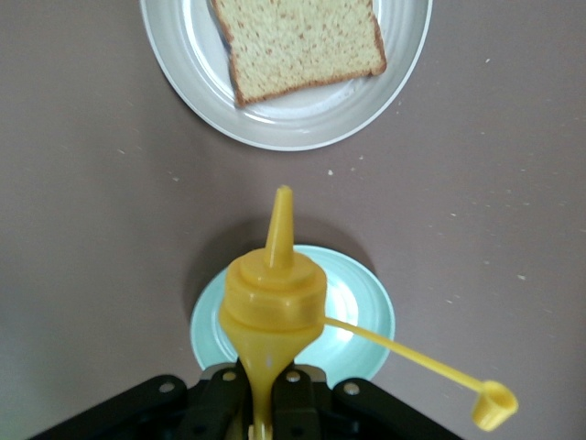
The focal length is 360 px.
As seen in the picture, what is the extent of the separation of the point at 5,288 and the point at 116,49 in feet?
0.822

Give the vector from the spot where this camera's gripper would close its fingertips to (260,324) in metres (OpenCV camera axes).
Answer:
(-0.001, -0.026, -0.047)

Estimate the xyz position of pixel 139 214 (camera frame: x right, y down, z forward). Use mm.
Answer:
(-141, -6, 319)

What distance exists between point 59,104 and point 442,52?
12.25 inches

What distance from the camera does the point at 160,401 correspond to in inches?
4.06

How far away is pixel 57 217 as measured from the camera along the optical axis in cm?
31.5

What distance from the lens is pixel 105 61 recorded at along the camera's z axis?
0.272 m

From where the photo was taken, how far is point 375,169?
0.317 metres

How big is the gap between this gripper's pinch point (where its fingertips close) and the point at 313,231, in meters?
0.180

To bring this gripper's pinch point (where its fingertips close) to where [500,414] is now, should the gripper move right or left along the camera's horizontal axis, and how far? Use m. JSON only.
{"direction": "right", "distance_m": 0.076}

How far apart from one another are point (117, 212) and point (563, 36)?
1.328ft

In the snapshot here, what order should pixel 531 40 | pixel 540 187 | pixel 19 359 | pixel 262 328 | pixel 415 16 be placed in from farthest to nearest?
pixel 19 359
pixel 540 187
pixel 531 40
pixel 415 16
pixel 262 328

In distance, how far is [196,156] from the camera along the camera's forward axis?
0.303 meters

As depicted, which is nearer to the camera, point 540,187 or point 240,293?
point 240,293

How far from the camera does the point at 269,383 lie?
118mm

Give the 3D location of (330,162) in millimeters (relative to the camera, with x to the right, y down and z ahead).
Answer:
(31, -52, 312)

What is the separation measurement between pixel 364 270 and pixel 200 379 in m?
0.224

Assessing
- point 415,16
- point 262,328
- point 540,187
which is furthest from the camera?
point 540,187

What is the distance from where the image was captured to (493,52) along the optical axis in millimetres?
287

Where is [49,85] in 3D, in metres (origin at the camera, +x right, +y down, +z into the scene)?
(-0.193, -0.107, 0.276)

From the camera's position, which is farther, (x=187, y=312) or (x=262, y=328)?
(x=187, y=312)

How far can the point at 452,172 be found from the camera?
32.3cm

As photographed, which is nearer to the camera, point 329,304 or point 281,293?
point 281,293

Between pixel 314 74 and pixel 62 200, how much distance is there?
0.242 metres

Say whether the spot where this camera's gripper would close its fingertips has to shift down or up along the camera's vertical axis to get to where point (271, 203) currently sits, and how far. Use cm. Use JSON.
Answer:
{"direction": "up", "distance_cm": 7.6}

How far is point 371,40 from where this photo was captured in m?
0.259
